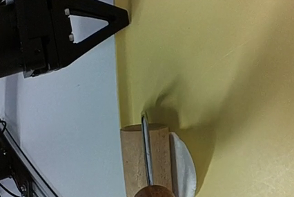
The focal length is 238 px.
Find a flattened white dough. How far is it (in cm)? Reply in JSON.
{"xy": [184, 168], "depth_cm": 18.3}
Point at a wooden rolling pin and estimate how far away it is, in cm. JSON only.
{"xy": [160, 155], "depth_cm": 17.5}
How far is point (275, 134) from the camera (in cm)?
15.3
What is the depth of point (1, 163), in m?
0.421
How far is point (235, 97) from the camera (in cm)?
16.5
